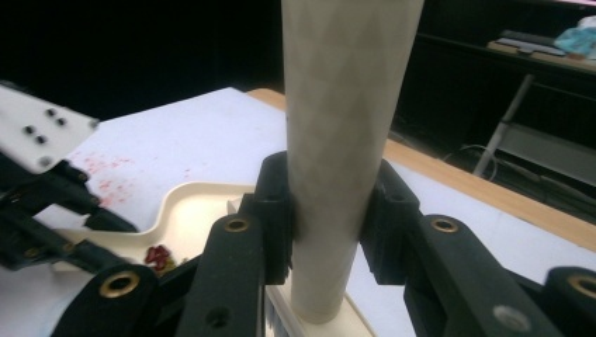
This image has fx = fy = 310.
Input: I'm trying to figure out how much farther back the spot at pixel (62, 63) is than the spot at pixel (148, 124). Any idea? Answer in a sentence.
Output: The difference in camera distance, the spot at pixel (62, 63) minus the spot at pixel (148, 124), is 444 mm.
Input: Which one is less deep in the scene, the spot at pixel (554, 211) or the spot at pixel (61, 193)? Answer in a sentence.
Output: Of the two, the spot at pixel (554, 211) and the spot at pixel (61, 193), the one nearest the camera is the spot at pixel (61, 193).
Input: How much distance separates the camera from the spot at pixel (249, 138)? Answer in a sentence.
Output: From the viewpoint of this photo, the spot at pixel (249, 138) is 463 mm away.
